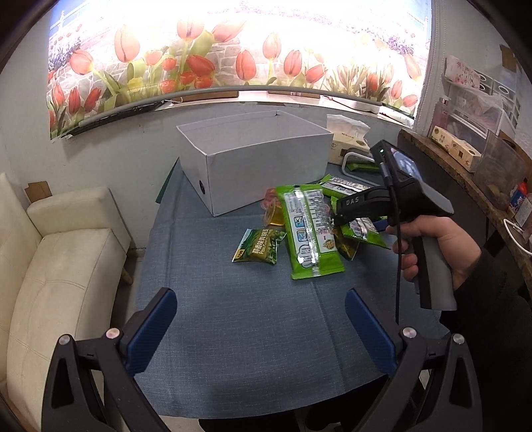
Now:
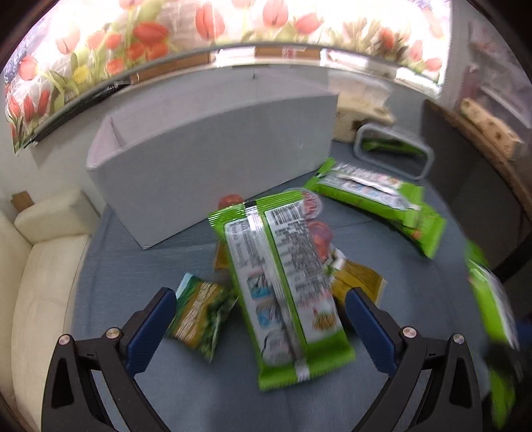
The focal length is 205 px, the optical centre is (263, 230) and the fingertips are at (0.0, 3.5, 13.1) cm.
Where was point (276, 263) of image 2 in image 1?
[308, 212]
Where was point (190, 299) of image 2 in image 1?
[255, 237]
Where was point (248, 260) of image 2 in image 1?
[294, 209]
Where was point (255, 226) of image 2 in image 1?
[299, 196]
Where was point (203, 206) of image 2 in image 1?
[250, 195]
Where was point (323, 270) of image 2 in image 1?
[328, 220]
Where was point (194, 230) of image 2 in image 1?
[246, 208]
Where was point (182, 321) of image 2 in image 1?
[254, 246]
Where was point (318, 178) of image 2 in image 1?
[320, 184]
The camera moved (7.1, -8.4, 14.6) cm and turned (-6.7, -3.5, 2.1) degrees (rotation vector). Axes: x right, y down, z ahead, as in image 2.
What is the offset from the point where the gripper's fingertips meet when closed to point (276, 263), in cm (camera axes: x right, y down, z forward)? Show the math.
Same point in image 1: (308, 212)
Lens distortion: small
Corrected for the turn = (308, 212) rotated by (6.7, 3.5, -2.1) degrees = (321, 185)
Shift in y = 185 - 263 = -78 px
Pixels from centre = 185 - 230 = -45 px
Depth = (focal length · move down - pixels from centre · move ahead) / shift = (205 · (-8.4) - (-45) · 14.6) / (-78) = (-1722 - (-657)) / (-78) = -1065 / (-78) = 13.7 cm
Right of the camera = (x - centre x) · depth / focal length = (276 - 263) · 13.7 / 205 = 0.9 cm
Down from the camera = (y - centre y) · depth / focal length = (263 - 230) · 13.7 / 205 = 2.2 cm
Offset = (right, down, depth) - fingertips = (0.9, 2.2, 13.7) - (0.0, 3.5, 13.1) = (0.9, -1.3, 0.6) cm
Between the fingers? maybe
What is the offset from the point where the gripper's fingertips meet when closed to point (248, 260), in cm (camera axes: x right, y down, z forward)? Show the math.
Same point in image 1: (294, 209)
Lens distortion: small
Corrected for the turn = (294, 209) rotated by (6.7, 3.5, -2.1) degrees = (306, 183)
Shift in y = 183 - 260 = -77 px
Pixels from centre = 183 - 230 = -47 px
Depth = (focal length · move down - pixels from centre · move ahead) / shift = (205 · (-8.4) - (-47) · 14.6) / (-77) = (-1722 - (-686.2)) / (-77) = -1035.8 / (-77) = 13.5 cm
Right of the camera = (x - centre x) · depth / focal length = (248 - 263) · 13.5 / 205 = -1.0 cm
Down from the camera = (y - centre y) · depth / focal length = (260 - 230) · 13.5 / 205 = 2.0 cm
Offset = (right, down, depth) - fingertips = (-1.0, 2.0, 13.5) - (0.0, 3.5, 13.1) = (-1.0, -1.5, 0.4) cm
Between the fingers? maybe
